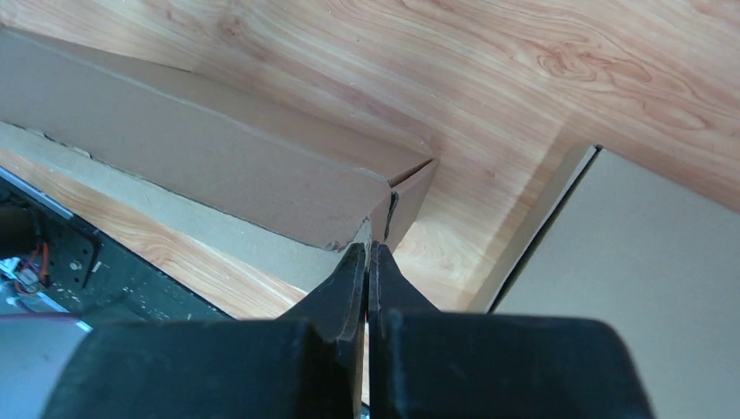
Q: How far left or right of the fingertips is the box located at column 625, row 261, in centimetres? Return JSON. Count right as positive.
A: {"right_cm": 17.7}
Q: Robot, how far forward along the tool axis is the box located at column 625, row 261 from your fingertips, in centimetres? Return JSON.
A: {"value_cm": 4.8}
